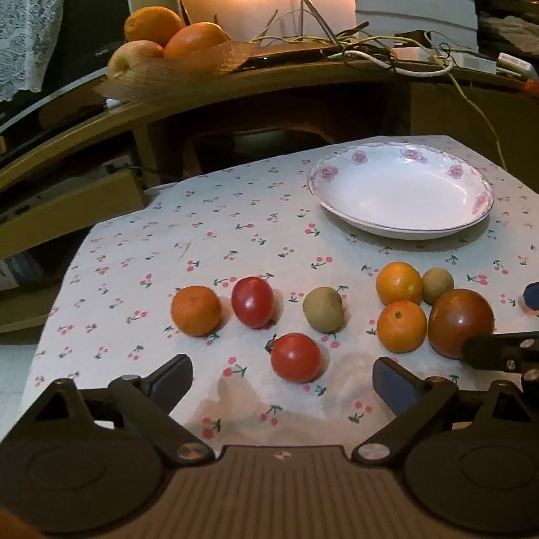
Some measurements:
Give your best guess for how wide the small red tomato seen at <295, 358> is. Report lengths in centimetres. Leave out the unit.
2.9
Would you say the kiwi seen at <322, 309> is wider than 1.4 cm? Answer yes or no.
Yes
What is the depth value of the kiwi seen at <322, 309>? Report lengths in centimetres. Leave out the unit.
18.7
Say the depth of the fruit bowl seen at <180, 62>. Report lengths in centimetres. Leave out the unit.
27.2
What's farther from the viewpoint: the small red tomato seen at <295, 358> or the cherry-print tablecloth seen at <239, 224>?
cherry-print tablecloth
